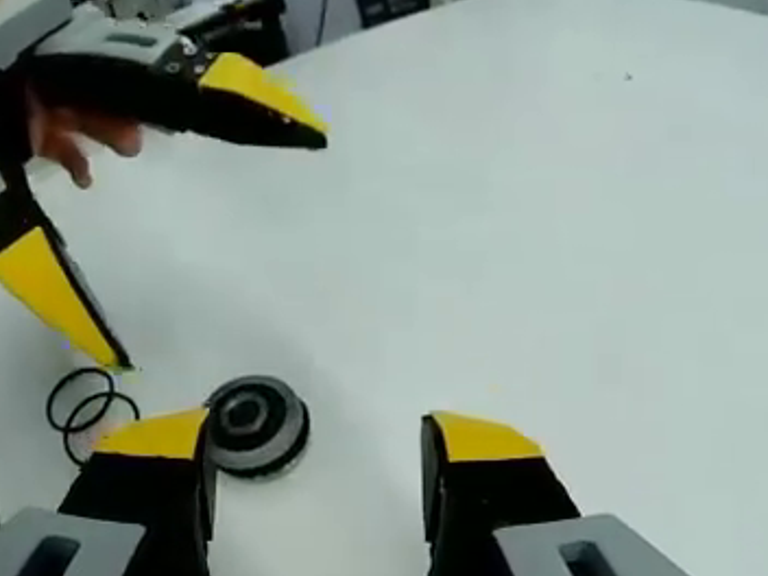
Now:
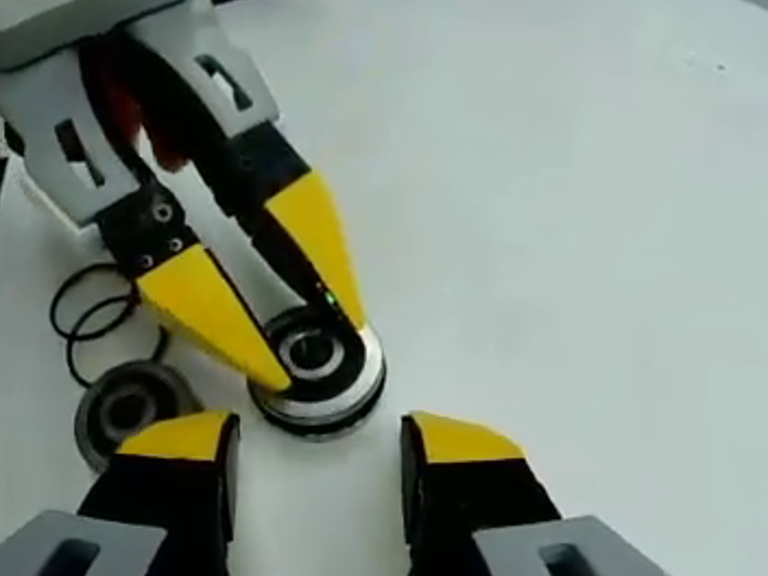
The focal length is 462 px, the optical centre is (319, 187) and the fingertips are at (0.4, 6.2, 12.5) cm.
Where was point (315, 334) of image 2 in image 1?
[247, 399]
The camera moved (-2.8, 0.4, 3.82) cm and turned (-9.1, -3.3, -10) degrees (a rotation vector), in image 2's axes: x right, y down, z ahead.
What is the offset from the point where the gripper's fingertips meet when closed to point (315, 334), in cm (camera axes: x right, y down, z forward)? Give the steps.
In image 1: (247, 399)
Lens distortion: too large to triangulate
Estimated depth ≈ 13.5 cm
Right of the camera ≈ -0.1 cm
Down from the camera ≈ 4.5 cm
Offset = (right, down, depth) − fingertips = (-0.1, 4.5, 13.5) − (0.4, 6.2, 12.5) = (-0.5, -1.7, 1.0) cm
Would closing now pinch that exact spot? maybe
